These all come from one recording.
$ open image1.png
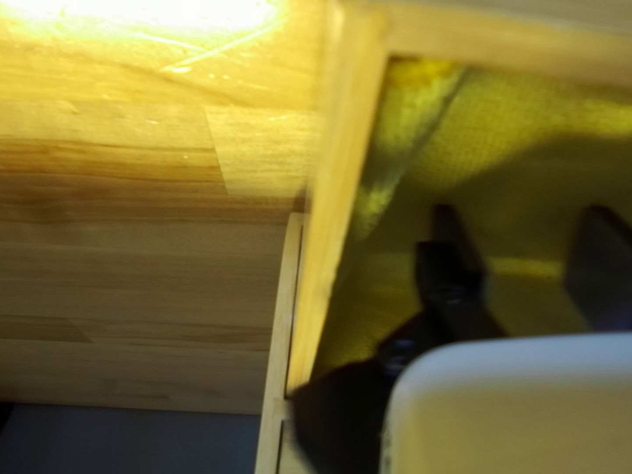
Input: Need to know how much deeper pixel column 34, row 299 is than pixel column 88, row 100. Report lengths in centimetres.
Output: 13.4 cm
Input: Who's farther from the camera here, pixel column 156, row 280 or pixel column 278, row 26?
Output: Pixel column 156, row 280
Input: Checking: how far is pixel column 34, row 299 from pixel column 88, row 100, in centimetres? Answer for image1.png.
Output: 18.7 cm
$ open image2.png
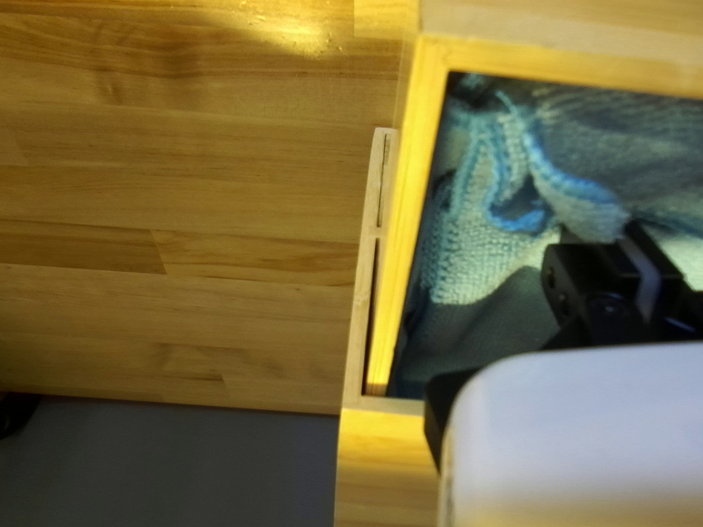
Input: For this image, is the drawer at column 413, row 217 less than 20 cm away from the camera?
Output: Yes
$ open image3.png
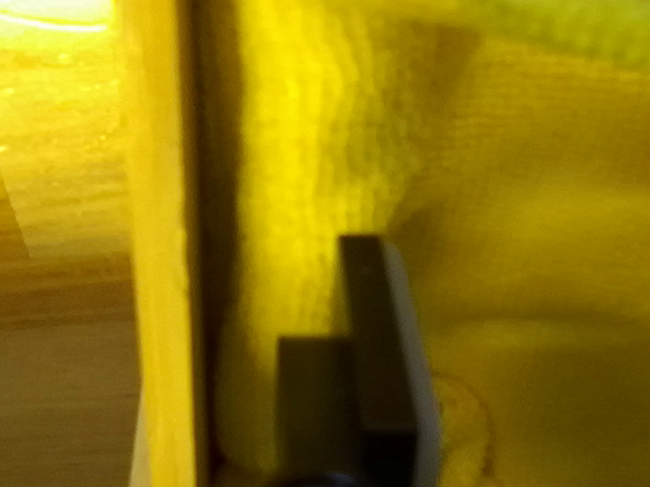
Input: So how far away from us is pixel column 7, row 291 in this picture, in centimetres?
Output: 25.0 cm
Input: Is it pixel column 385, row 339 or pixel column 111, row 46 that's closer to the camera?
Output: Pixel column 385, row 339
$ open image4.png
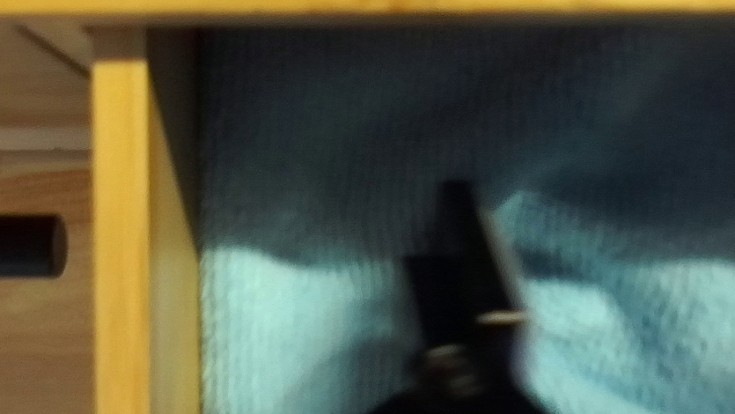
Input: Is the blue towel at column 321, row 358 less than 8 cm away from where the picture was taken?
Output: No
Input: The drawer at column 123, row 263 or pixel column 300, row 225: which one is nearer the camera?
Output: The drawer at column 123, row 263
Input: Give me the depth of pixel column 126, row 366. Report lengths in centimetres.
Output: 10.7 cm
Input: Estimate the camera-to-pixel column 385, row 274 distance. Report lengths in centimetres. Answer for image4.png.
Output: 15.2 cm
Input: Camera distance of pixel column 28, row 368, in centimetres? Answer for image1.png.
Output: 41.3 cm
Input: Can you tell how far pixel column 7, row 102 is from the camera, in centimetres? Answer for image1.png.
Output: 16.1 cm
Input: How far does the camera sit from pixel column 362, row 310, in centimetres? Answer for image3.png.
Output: 12.5 cm
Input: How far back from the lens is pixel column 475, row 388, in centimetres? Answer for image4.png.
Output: 10.5 cm
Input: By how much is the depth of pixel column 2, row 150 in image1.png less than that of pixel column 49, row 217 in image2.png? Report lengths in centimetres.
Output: 16.5 cm
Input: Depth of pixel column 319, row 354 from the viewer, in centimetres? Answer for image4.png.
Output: 15.2 cm
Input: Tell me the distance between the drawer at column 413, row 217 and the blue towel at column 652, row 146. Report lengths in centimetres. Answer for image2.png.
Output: 6.1 cm
